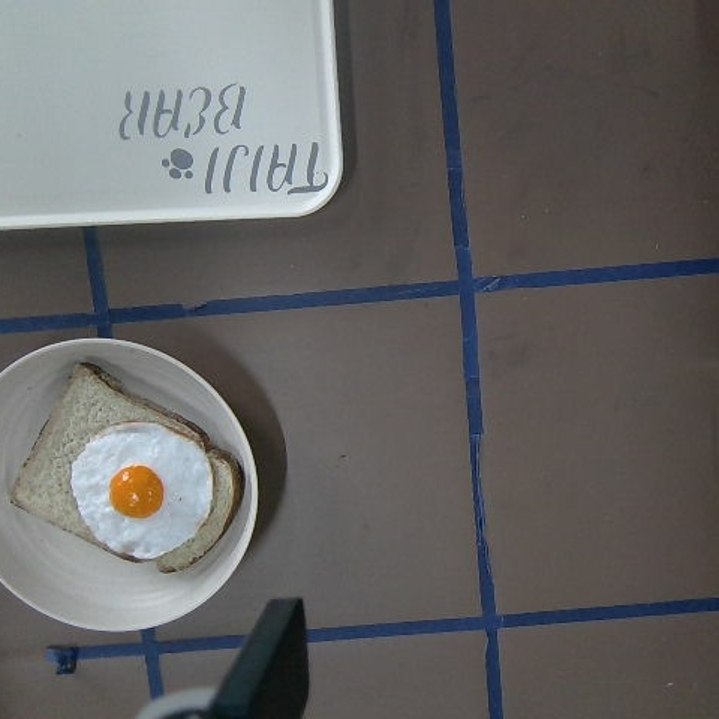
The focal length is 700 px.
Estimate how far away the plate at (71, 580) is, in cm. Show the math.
True size ~ 19.5 cm
Opposite edges: (118, 340), (118, 629)
Size in the image = 629 - 340 = 289 px
Distance from the camera = focal length * true size / size in the image = 700 * 19.5 / 289 = 47.2 cm
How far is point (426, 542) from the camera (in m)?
0.484
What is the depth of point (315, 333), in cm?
46.6
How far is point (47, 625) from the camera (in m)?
0.491
